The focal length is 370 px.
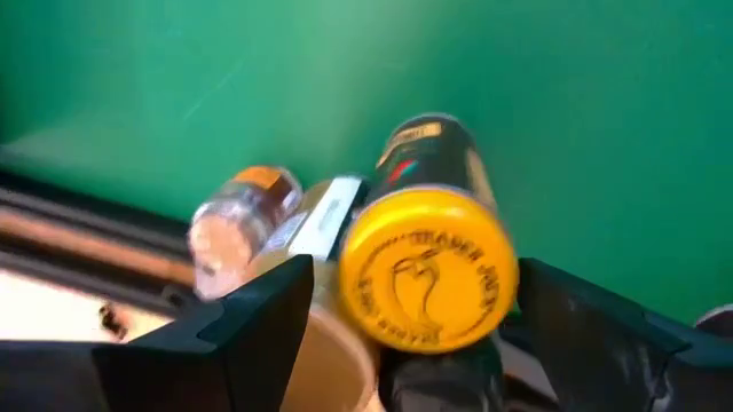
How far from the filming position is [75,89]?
0.232 metres

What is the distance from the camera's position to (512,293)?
9.7cm

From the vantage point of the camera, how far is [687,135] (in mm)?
193

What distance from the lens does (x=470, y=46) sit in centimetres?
18.8

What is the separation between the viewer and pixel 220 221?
0.191 meters

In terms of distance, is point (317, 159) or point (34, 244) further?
point (34, 244)

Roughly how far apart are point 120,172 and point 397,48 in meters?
0.207

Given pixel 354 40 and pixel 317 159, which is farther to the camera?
pixel 317 159

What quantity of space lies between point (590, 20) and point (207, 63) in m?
0.204

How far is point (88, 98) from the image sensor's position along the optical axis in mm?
234

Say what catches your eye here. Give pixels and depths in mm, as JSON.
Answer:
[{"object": "yellow-lidded spice jar", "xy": [430, 258], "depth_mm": 96}]

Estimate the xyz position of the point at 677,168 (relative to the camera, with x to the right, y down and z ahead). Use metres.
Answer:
(0.169, -0.023, 0.202)

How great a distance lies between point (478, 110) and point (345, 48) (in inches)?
3.11

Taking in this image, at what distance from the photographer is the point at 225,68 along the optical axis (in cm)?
21.5

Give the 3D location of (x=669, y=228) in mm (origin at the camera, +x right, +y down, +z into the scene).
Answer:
(178, 11, 218)

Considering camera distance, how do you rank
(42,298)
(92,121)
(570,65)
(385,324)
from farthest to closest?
(42,298) > (92,121) > (570,65) > (385,324)

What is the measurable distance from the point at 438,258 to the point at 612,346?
4.3cm

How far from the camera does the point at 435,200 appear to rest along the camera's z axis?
9.6 cm
